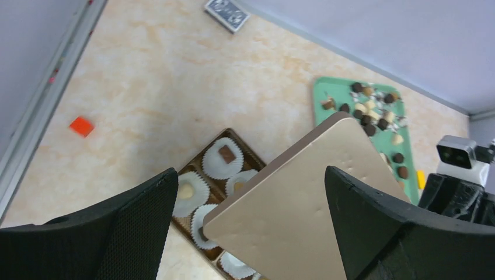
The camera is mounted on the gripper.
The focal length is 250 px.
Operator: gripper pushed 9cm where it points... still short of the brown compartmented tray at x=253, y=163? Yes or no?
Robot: yes
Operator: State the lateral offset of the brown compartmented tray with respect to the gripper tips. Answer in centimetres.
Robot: 0.3cm to the right
